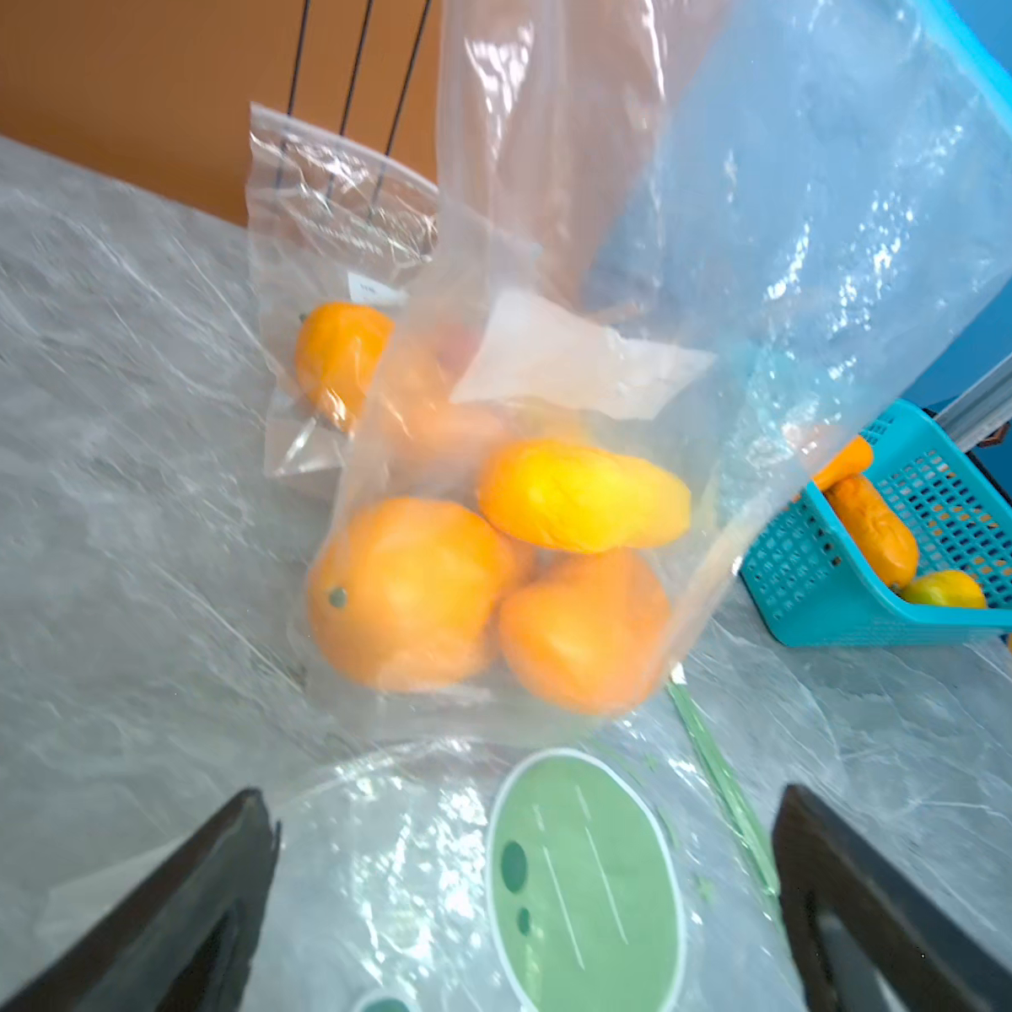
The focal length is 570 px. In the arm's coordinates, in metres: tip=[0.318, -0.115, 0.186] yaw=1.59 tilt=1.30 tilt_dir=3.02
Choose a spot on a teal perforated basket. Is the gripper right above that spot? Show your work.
Teal perforated basket: at (822, 595)
Going straight down, the gripper lands at: (301, 972)
Offset right in the image ≈ 0.285 m
Offset up in the image ≈ 0.203 m
Image right, in the arm's axes = (cos(yaw), sin(yaw)) = (cos(1.59), sin(1.59)) = (-0.019, 1.000)
Image up, in the arm's axes = (-sin(yaw), cos(yaw)) = (-1.000, -0.019)
Move = offset right × image right + offset up × image up = 0.285 × (-0.019, 1.000) + 0.203 × (-1.000, -0.019) = (-0.208, 0.281) m
Goal = tip + move = (0.318, -0.115) + (-0.208, 0.281) = (0.110, 0.166) m
Distance to move = √((-0.208)² + 0.281²) = 0.350 m
Lined up (within 0.02 m)? 0.350 ≥ 0.02, so no
